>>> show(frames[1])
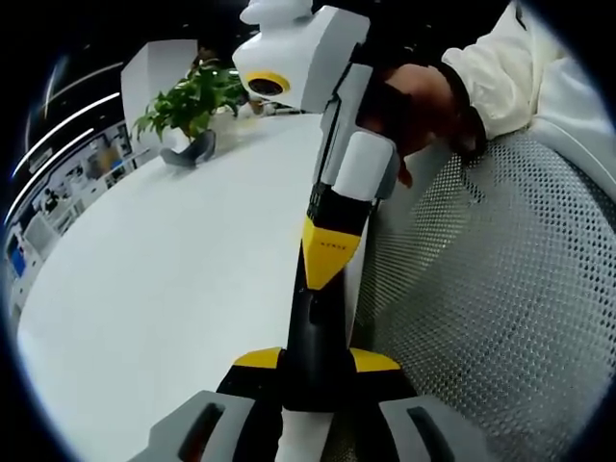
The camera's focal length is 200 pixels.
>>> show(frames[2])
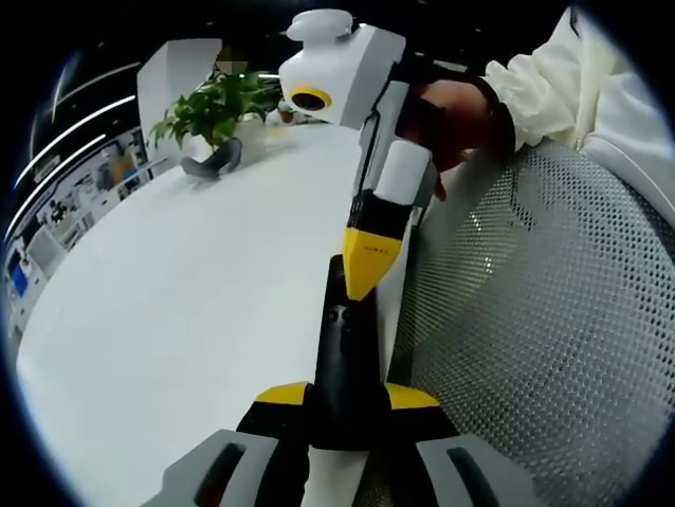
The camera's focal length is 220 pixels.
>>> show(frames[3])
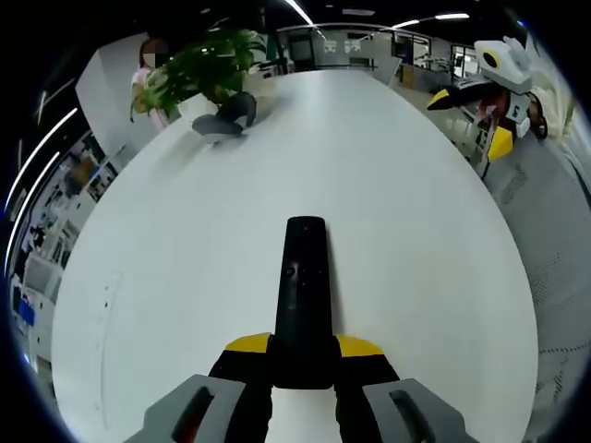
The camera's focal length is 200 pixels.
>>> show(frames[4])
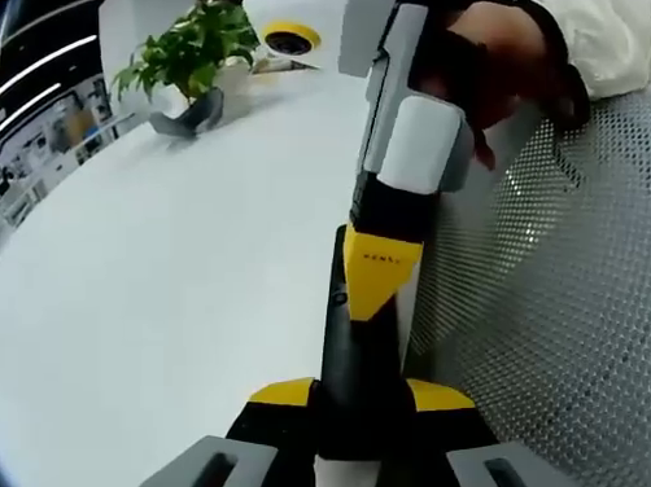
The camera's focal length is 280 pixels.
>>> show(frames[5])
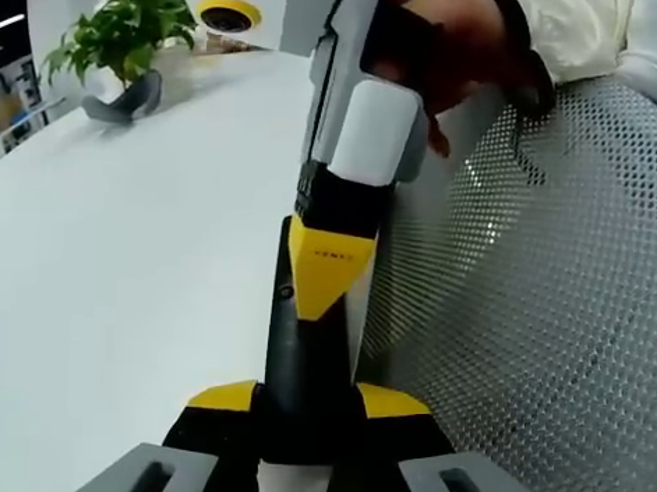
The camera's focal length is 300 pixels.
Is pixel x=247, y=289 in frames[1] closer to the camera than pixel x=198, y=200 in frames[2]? yes
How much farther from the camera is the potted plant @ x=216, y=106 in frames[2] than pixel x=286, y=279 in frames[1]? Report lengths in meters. 0.252 m
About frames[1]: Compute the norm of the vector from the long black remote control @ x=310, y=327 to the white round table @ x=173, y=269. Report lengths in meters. ~0.171 m
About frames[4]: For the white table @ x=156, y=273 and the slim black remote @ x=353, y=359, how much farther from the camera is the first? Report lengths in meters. ~0.089 m
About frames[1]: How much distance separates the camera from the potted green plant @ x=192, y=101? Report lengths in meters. ~0.372 m
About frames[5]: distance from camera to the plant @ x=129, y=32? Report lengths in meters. ~0.347 m
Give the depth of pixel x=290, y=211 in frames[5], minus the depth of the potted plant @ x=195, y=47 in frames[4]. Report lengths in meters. -0.189 m
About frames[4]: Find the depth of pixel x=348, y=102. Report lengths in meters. ~0.539 m
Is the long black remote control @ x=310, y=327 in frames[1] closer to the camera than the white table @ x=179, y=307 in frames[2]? yes
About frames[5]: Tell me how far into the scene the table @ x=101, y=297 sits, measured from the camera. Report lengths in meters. ~0.153 m
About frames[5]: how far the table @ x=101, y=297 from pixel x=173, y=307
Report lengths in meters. ~0.061 m
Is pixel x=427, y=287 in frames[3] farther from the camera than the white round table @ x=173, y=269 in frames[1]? no
